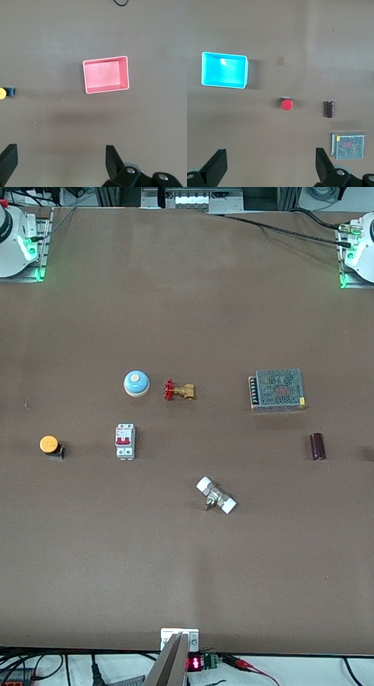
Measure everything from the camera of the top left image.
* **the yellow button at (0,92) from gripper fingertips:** 407 millimeters
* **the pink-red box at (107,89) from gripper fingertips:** 389 millimeters
